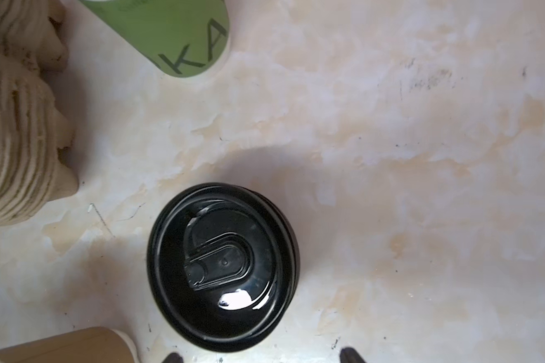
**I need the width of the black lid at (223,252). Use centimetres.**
9.4 centimetres

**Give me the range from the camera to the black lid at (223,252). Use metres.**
0.184 metres

